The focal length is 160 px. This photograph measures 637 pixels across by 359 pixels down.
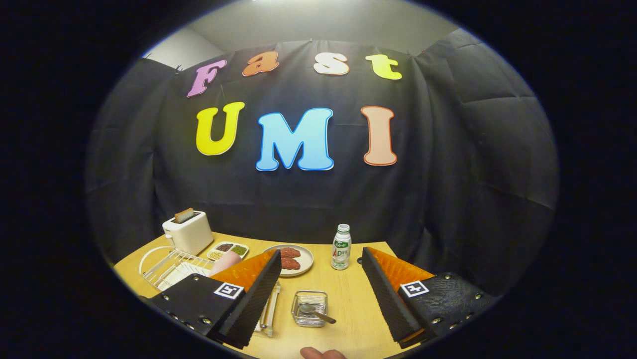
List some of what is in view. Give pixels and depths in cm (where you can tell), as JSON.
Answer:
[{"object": "white wire dish rack", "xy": [169, 267]}, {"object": "pale pink plate", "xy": [226, 262]}, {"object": "wooden table", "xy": [348, 299], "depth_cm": 34.7}, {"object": "small wire basket", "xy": [309, 308]}, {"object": "white toaster", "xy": [187, 232], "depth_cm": 43.6}, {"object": "green label", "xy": [341, 246], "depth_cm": 46.9}]

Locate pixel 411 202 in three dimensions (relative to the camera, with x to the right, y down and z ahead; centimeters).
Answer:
(43.2, 8.9, 70.8)

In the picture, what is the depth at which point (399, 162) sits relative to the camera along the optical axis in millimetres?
664

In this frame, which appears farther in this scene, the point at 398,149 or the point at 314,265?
the point at 398,149

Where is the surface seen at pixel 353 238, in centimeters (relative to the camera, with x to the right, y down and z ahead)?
(13.8, 27.7, 70.8)

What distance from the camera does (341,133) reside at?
0.634 meters

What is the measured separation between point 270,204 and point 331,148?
379 millimetres

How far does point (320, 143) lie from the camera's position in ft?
2.096

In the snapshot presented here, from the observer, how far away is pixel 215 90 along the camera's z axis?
0.609 metres

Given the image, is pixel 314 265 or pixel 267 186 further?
pixel 267 186

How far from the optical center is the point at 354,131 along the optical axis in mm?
633

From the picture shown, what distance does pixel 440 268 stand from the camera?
21.12 inches

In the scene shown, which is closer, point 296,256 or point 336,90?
point 296,256

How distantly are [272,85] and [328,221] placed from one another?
2.600 feet

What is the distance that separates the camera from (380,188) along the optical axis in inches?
26.71

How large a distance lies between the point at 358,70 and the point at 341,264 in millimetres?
977

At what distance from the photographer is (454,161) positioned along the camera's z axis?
547mm

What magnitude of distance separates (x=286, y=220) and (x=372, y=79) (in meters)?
0.882
